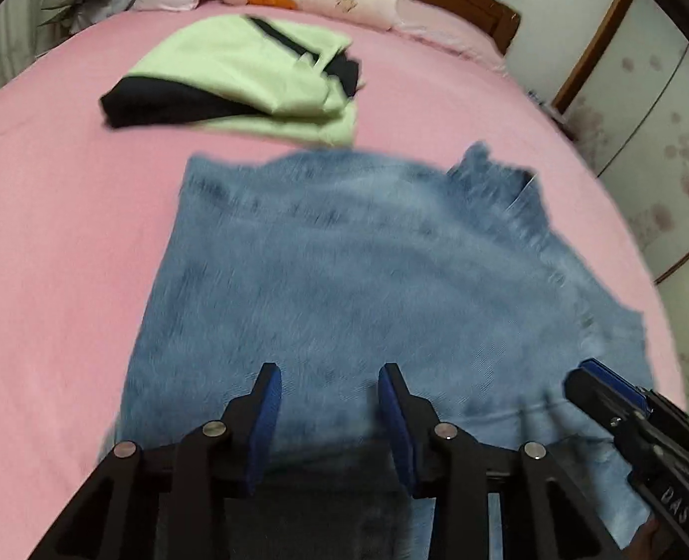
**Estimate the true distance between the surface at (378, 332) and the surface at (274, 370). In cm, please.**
roughly 6.9 centimeters

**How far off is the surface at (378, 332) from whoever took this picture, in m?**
roughly 0.160 meters

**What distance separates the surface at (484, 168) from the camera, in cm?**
roughly 31.3 centimeters

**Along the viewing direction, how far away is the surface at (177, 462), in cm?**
roughly 5.6 centimeters

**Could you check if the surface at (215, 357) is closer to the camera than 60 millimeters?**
no

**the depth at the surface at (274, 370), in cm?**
roughly 10.8 centimeters

